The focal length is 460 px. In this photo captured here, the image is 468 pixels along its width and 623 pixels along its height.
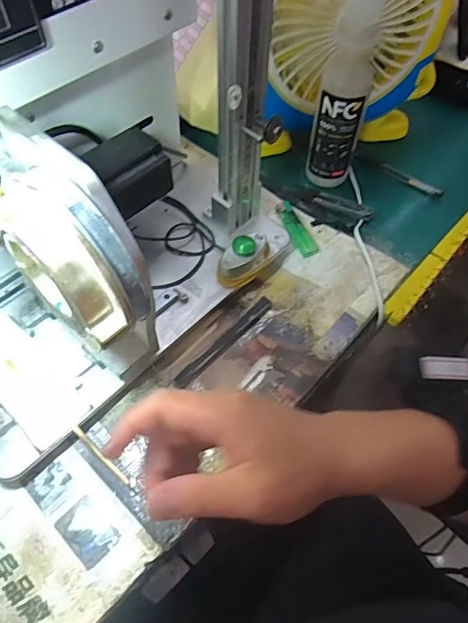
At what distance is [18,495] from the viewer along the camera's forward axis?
36.1cm

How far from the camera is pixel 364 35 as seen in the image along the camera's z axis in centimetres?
41.1

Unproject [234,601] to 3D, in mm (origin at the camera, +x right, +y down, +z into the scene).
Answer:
(0, 310, 492)

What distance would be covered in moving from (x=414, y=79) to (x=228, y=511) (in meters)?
0.52

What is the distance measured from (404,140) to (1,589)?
62.9 centimetres

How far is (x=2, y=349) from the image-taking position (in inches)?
15.35

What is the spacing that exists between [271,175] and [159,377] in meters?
0.30

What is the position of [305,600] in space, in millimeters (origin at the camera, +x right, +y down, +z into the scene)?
(77, 308, 492)

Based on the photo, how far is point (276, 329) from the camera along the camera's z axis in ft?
1.46

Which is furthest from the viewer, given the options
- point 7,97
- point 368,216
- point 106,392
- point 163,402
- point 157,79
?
point 368,216

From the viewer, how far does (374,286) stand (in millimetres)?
458

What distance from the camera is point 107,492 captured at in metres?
0.36

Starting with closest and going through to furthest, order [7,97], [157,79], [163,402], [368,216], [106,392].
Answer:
[163,402] → [7,97] → [106,392] → [157,79] → [368,216]

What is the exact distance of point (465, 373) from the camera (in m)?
0.32

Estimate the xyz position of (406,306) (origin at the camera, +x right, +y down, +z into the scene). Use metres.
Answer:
(0.170, -0.005, 0.451)

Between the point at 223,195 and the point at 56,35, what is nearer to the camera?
the point at 56,35

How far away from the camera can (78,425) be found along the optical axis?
0.37m

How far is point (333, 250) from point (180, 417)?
298mm

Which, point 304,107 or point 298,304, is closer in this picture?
point 298,304

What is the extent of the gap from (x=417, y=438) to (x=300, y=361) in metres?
0.14

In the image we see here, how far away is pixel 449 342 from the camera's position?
1227 mm

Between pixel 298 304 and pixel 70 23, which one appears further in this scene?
pixel 298 304

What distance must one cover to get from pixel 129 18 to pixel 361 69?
0.727 ft
